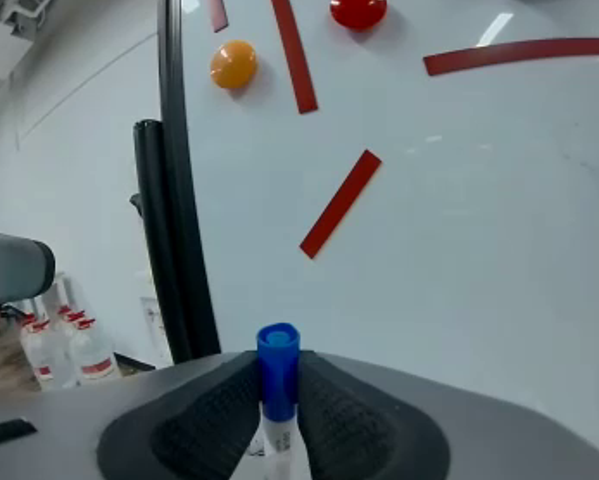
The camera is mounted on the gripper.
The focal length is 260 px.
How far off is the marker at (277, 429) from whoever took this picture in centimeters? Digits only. 10.7
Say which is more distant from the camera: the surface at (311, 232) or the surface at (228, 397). surface at (311, 232)
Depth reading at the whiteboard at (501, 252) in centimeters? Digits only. 11.7
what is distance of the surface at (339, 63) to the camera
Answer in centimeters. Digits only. 12.0
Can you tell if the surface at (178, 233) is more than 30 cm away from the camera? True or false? false
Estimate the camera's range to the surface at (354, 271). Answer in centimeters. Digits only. 13.9
